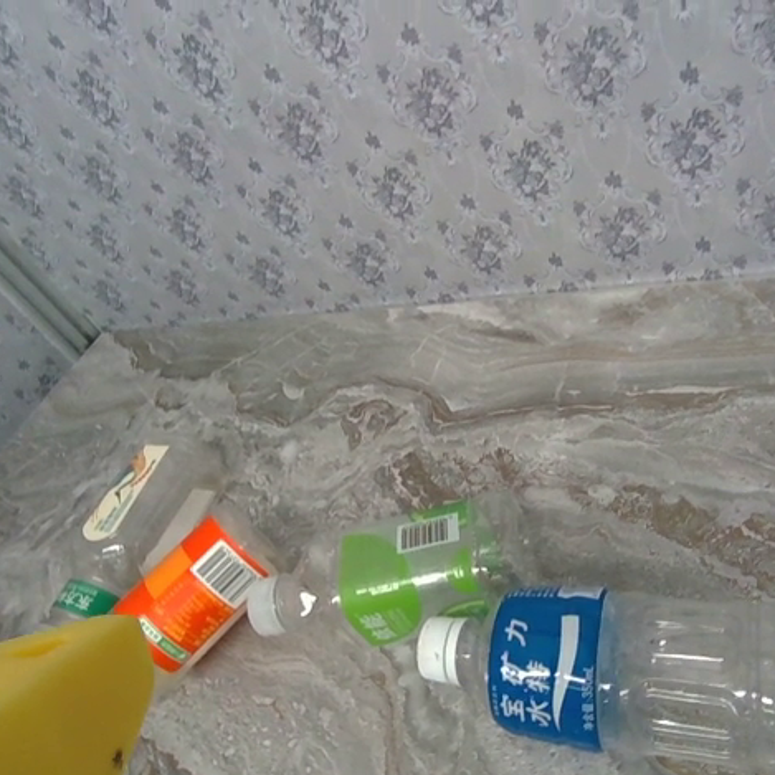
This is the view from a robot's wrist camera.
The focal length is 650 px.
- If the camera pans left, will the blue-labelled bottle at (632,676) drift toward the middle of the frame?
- no
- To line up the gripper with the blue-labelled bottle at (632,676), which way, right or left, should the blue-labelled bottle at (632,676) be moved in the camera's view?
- left
